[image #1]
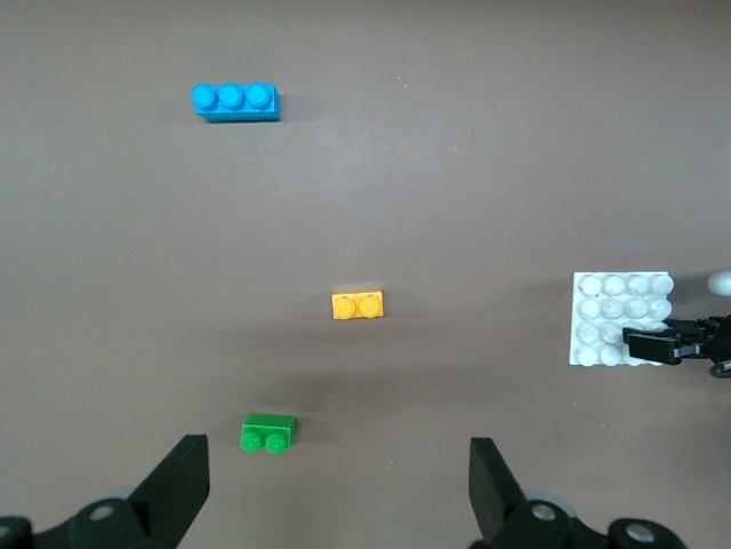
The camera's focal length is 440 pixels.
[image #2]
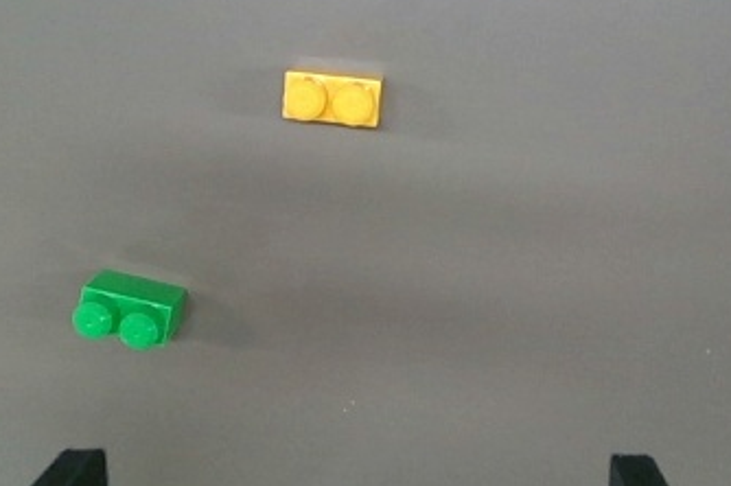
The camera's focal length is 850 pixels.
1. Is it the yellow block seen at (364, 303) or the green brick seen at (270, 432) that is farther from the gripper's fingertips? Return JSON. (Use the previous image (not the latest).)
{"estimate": "green brick"}
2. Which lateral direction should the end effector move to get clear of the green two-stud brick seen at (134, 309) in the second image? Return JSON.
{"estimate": "right"}
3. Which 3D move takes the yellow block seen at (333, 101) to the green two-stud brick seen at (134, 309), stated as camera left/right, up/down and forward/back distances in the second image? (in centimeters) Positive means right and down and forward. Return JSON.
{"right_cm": -13.8, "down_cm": 13.9, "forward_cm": 3.1}
